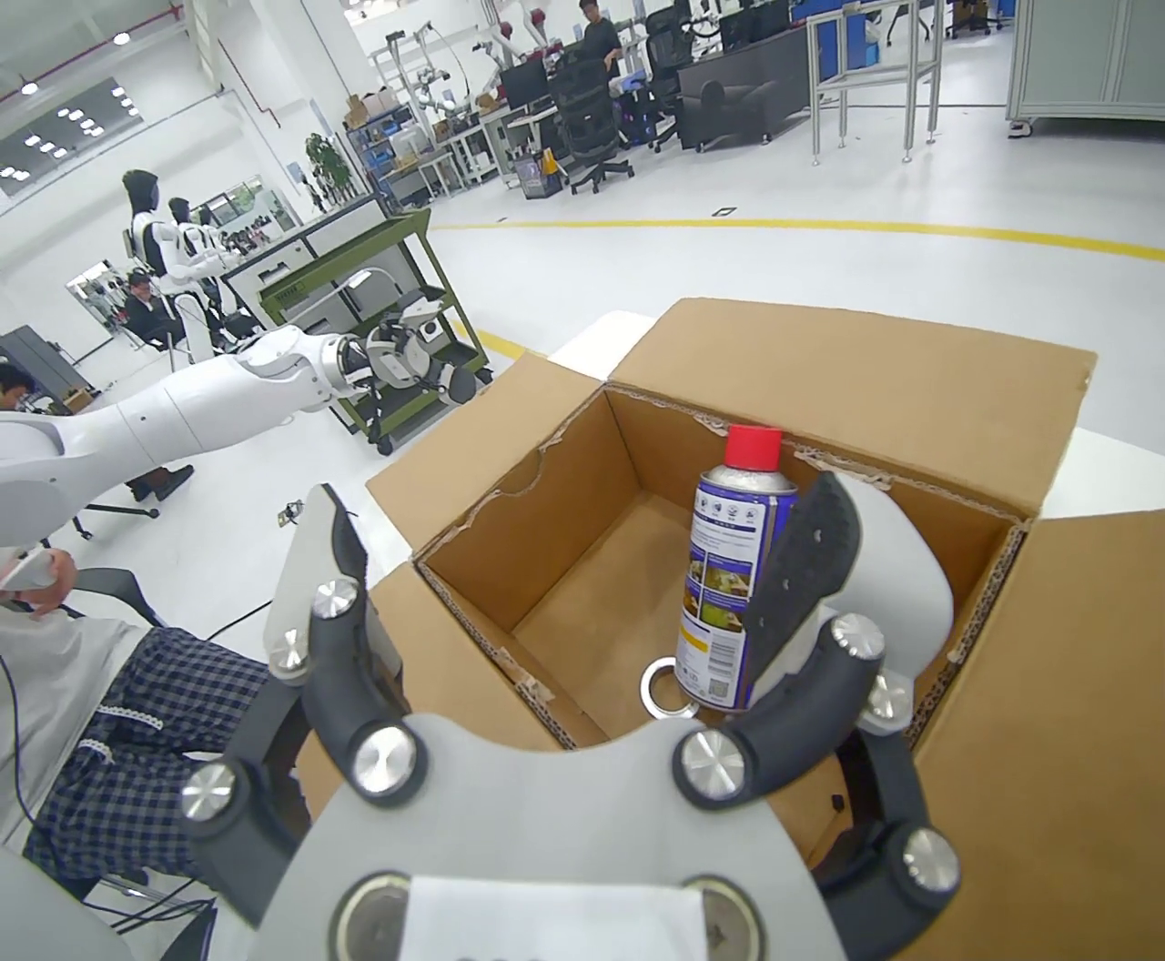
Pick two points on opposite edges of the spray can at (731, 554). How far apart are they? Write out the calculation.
True size ~ 19.5 cm
Edge pixels: (696, 700), (762, 428)
Size in pixels = sqrt((762 - 696)**2 + (700 - 428)**2) = 280 px
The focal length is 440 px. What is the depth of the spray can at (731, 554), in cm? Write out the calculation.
Depth = focal length * true size / size in pixels = 440 * 19.5 / 280 = 30.6 cm
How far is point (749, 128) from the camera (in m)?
3.270
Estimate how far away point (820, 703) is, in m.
0.062
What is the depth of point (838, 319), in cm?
31.5
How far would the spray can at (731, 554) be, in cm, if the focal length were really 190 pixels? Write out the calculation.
Depth = focal length * true size / size in pixels = 190 * 19.5 / 280 = 13.2 cm
